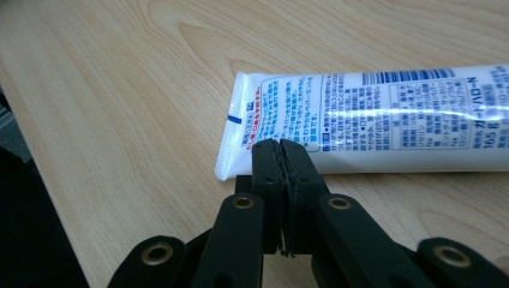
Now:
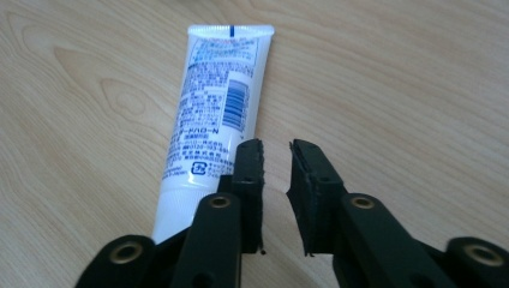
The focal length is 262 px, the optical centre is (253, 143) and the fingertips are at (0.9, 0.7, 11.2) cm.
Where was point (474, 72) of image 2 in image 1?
out of view
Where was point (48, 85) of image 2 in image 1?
[174, 64]
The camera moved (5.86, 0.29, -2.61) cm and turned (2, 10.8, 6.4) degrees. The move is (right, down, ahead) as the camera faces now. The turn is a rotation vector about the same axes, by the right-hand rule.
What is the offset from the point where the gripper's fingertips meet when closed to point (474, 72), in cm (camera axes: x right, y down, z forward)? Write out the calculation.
Match in image 1: out of view, so can't triangulate
Depth: about 16.6 cm
Right of the camera: about 14.2 cm
Down from the camera: about -4.6 cm
Offset = (right, down, depth) - fingertips = (14.2, -4.6, 16.6) - (0.9, 0.7, 11.2) = (13.3, -5.3, 5.4) cm
Between the fingers? no
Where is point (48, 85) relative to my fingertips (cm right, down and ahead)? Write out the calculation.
Match in image 1: (174, 64)
Lens distortion: small
Corrected for the turn = (174, 64) rotated by (-2, -10.8, -6.4) degrees = (109, 81)
Disparity in x = 109 - 48 = 61 px
Pixels from centre = 109 - 253 = -144 px
Depth = (focal length * move right - pixels from centre * move ahead) / disparity = (262 * 5.86 - (-144) * (-2.61)) / 61 = (1535.32 - 375.84) / 61 = 1159.48 / 61 = 19.0 cm
Right of the camera: about -15.1 cm
Down from the camera: about -4.3 cm
Offset = (right, down, depth) - fingertips = (-15.1, -4.3, 19.0) - (0.9, 0.7, 11.2) = (-16.0, -5.0, 7.8) cm
Between the fingers? no
